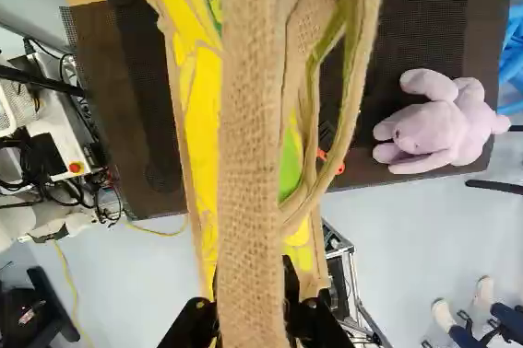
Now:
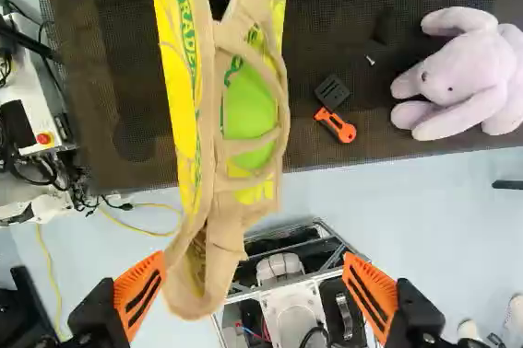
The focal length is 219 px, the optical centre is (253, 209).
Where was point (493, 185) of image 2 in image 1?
[467, 184]
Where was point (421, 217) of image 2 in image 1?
[401, 213]
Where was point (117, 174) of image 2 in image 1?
[149, 203]
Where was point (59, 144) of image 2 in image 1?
[88, 171]
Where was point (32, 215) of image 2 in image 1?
[67, 233]
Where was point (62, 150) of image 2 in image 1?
[88, 174]
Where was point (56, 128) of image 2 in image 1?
[85, 157]
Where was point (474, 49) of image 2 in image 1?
[435, 120]
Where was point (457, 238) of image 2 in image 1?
[432, 231]
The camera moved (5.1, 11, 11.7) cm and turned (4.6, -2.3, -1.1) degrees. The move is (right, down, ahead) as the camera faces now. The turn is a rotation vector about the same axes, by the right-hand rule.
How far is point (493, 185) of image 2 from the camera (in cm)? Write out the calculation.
In image 1: (467, 184)
Lens distortion: too large to triangulate
Estimated depth ≈ 120.2 cm
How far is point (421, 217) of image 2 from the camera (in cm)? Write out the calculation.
In image 1: (401, 213)
Lens distortion: small
Corrected for the turn = (401, 213) rotated by (-4.6, 2.3, 1.1) degrees = (415, 234)
Disparity in y = 234 - 217 = 17 px
Pixels from centre = 234 - 209 = 25 px
Depth = (focal length · move down - pixels from centre · move ahead) / disparity = (219 · 11 - 25 · 11.7) / 17 = (2409 - 292.5) / 17 = 2116.5 / 17 = 124.5 cm
